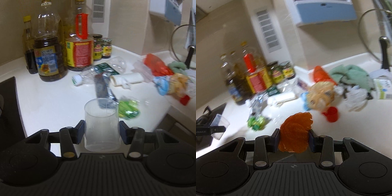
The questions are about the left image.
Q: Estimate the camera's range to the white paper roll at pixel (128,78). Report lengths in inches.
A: 14.1 inches.
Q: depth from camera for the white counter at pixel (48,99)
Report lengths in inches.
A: 12.1 inches.
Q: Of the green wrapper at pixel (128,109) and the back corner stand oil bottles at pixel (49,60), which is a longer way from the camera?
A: The back corner stand oil bottles.
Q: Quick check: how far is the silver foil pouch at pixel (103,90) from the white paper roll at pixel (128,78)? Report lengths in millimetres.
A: 113 millimetres.
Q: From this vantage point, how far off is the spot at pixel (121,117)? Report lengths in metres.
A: 0.264 metres.
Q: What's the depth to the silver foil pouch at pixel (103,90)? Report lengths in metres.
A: 0.294 metres.
